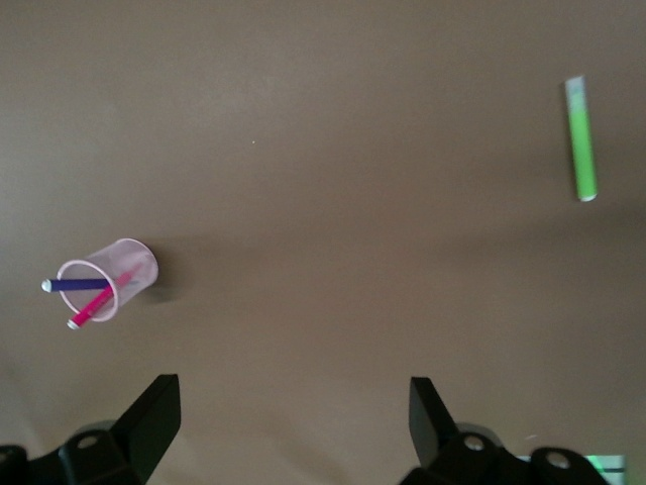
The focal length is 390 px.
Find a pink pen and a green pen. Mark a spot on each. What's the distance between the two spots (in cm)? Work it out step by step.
Pink pen: pixel (104, 297), depth ≈ 52.5 cm
Green pen: pixel (575, 86), depth ≈ 39.9 cm
Gap in the image plane ≈ 60.5 cm
Depth gap = 52.5 - 39.9 = 12.6 cm
Straight-line distance = √(gap in the image plane² + depth gap²) = √(60.5² + 12.6²) = 61.8 cm
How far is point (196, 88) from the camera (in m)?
0.49
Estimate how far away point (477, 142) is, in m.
0.44
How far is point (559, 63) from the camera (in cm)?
40.0
